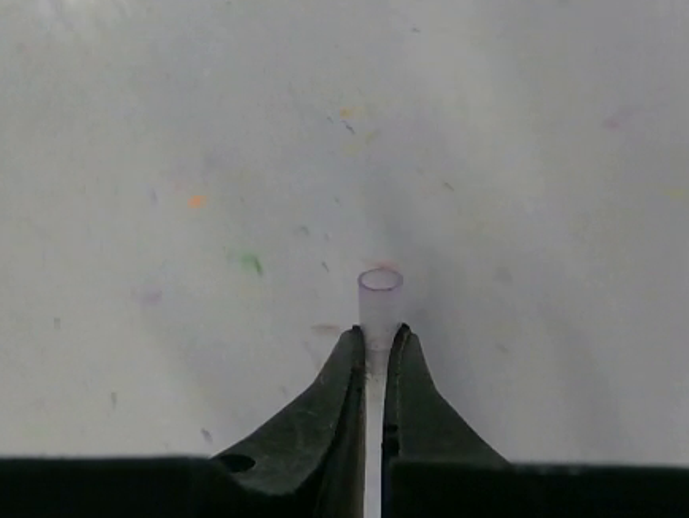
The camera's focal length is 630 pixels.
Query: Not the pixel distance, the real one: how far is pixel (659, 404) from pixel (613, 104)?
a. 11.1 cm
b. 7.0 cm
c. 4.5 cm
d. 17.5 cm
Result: a
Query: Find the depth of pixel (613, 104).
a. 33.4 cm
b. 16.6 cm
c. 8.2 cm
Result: b
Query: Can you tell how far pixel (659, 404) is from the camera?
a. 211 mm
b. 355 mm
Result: a
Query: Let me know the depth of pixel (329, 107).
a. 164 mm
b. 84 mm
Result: a
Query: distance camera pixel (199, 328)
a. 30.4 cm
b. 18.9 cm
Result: b
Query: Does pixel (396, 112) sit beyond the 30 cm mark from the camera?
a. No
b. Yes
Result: a
